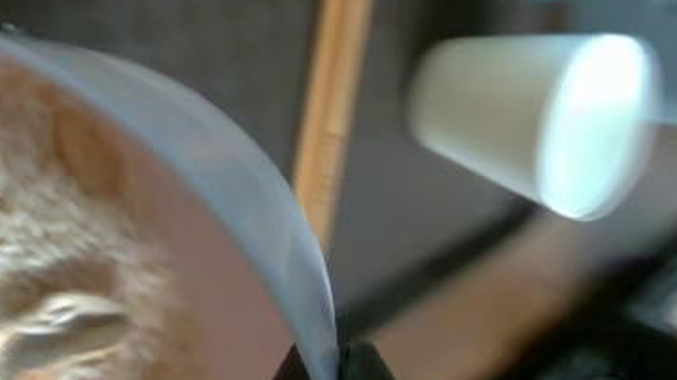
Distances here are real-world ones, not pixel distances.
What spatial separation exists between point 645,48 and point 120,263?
1.043ft

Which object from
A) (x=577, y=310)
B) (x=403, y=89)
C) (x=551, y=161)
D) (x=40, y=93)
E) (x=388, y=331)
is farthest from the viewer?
(x=577, y=310)

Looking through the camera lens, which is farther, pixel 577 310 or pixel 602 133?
pixel 577 310

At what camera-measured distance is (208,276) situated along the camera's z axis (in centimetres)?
12.0

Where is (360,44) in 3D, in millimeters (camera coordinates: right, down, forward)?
(10, -67, 277)

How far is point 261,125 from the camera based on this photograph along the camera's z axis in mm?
255

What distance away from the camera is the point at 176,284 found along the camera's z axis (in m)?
0.122

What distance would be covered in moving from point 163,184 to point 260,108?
14.0 centimetres

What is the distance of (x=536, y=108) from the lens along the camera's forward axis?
0.233m

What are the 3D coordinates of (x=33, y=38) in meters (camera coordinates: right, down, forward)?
(-0.096, -0.047, 0.187)

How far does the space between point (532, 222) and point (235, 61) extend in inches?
10.19

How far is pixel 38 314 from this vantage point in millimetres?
121

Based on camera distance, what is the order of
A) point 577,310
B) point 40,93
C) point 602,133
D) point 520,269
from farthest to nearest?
point 577,310 > point 520,269 > point 602,133 > point 40,93

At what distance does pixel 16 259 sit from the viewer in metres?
0.118

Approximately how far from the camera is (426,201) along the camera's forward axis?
0.341 meters

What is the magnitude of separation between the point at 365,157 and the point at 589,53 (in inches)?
4.40

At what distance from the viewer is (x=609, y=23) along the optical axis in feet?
1.140

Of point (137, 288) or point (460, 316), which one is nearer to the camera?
point (137, 288)

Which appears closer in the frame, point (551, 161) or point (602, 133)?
point (551, 161)

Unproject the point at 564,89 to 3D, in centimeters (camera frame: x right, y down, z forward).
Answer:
(8.4, -3.8, 22.9)

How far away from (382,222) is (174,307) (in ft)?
0.672

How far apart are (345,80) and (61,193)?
176mm

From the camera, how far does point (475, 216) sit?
1.227ft
